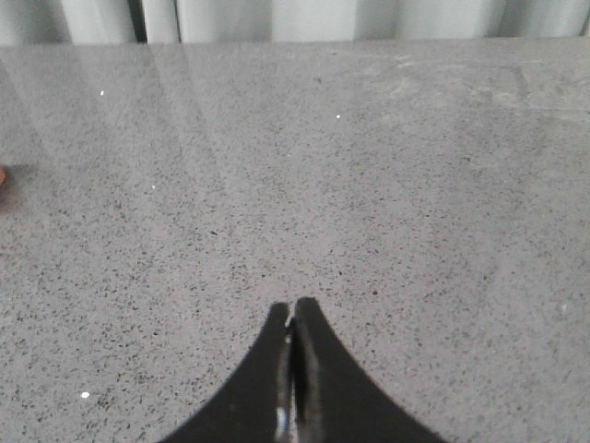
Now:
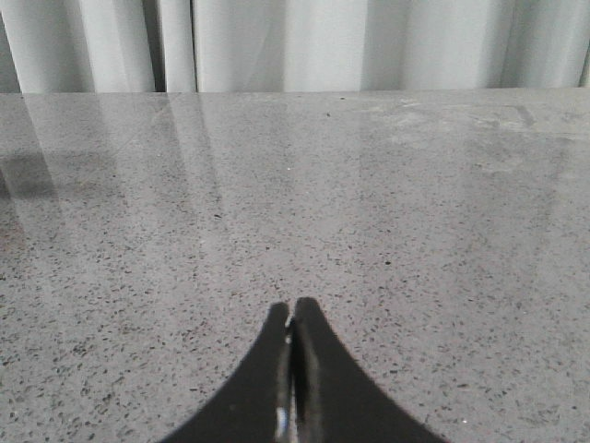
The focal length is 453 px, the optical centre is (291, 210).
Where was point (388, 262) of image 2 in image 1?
[374, 293]
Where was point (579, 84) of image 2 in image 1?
[580, 33]
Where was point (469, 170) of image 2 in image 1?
[457, 166]
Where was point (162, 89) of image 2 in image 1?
[143, 39]
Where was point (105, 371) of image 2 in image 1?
[128, 427]
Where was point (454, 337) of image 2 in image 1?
[429, 384]
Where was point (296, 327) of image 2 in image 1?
on the gripper
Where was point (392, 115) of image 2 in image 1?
[385, 82]
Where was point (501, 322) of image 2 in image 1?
[470, 366]
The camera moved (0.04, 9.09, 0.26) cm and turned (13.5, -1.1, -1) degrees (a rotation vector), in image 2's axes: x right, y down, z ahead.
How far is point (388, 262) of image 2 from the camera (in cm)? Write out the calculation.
Same point in image 1: (374, 293)
Lens distortion: small
With the camera's turn undone = (374, 293) rotated by (-13.5, 1.1, 1) degrees = (387, 413)
Parallax in y = 413 - 262 = 151 px
Pixels from centre = 413 - 210 = 203 px
Depth = (focal length * move down - pixels from centre * move ahead) / parallax = (453 * 9.09 - 203 * 0.26) / 151 = (4117.77 - 52.78) / 151 = 4064.99 / 151 = 26.9 cm
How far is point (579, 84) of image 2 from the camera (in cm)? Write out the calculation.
Same point in image 1: (580, 33)
Lens distortion: small
With the camera's turn undone = (580, 33) rotated by (-13.5, 1.1, 1) degrees = (577, 151)
Parallax in y = 151 - 84 = 67 px
Pixels from centre = 151 - 210 = -59 px
Depth = (focal length * move down - pixels from centre * move ahead) / parallax = (453 * 9.09 - (-59) * 0.26) / 67 = (4117.77 - (-15.34)) / 67 = 4133.11 / 67 = 61.7 cm
